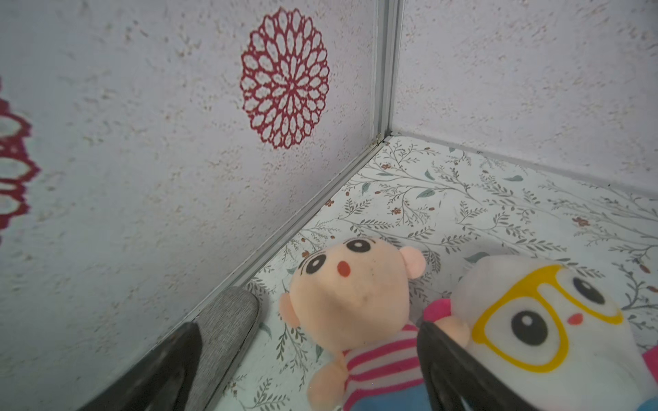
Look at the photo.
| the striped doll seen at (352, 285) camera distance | 186 mm |
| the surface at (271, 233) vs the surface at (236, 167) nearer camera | the surface at (236, 167) |
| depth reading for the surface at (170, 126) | 234 mm |
